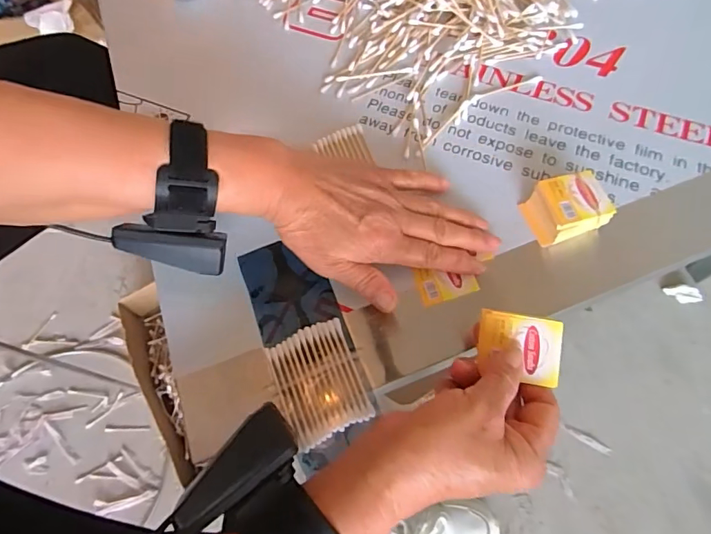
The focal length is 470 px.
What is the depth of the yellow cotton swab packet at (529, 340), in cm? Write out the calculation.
Edges: (477, 342), (561, 356)
Physical size ≈ 5.4 cm
Size in the image = √((561 − 477)² + (356 − 342)²) = 85 px
Depth = focal length × physical size / size in the image = 470 × 5.4 / 85 = 29.9 cm
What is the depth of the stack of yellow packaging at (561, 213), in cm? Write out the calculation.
Edges: (525, 221), (605, 192)
Physical size ≈ 6.5 cm
Size in the image = √((605 − 525)² + (221 − 192)²) = 85 px
Depth = focal length × physical size / size in the image = 470 × 6.5 / 85 = 35.9 cm
